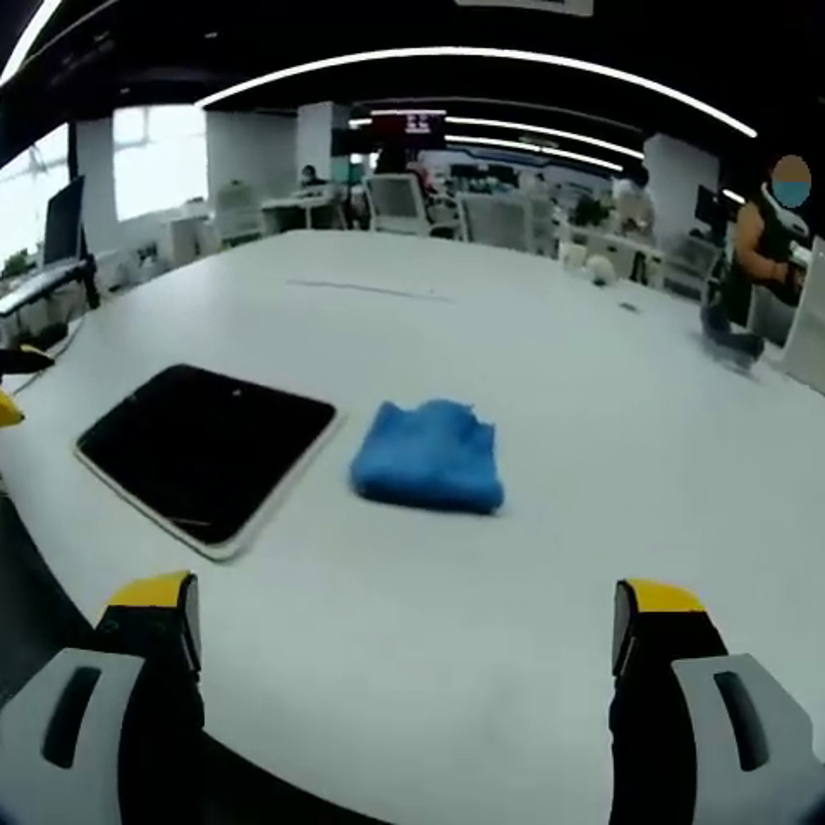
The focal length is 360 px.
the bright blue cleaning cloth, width 93 mm.
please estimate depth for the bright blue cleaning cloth 235 mm.
